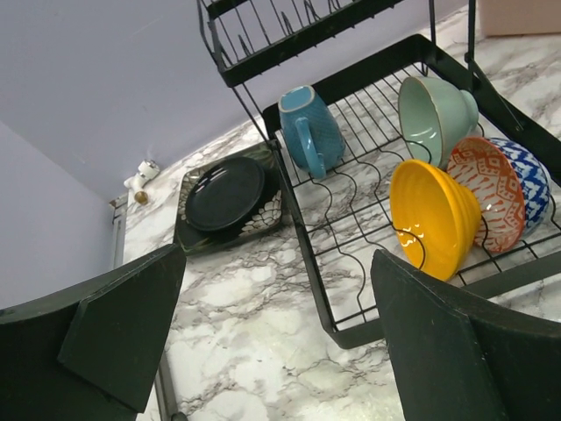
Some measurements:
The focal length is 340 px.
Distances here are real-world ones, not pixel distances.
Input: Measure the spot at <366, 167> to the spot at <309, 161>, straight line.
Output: about 10.5 cm
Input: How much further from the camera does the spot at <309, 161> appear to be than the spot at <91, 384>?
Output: about 36.5 cm
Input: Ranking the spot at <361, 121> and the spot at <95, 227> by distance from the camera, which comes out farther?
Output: the spot at <95, 227>
